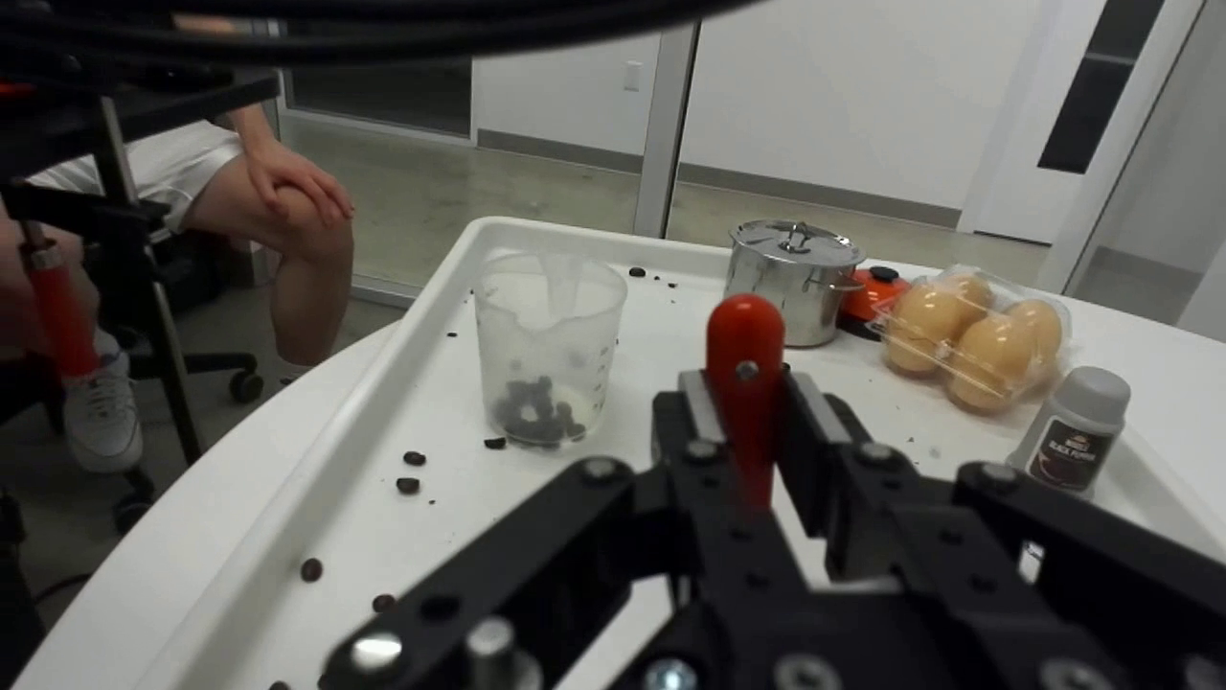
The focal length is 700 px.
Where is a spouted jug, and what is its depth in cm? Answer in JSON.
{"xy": [551, 354], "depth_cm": 34.4}
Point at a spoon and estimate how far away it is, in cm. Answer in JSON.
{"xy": [747, 332], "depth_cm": 16.3}
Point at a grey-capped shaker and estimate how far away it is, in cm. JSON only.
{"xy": [1078, 430], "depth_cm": 37.3}
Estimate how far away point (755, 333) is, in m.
0.163
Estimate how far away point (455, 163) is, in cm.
290.7
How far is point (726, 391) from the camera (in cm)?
16.4
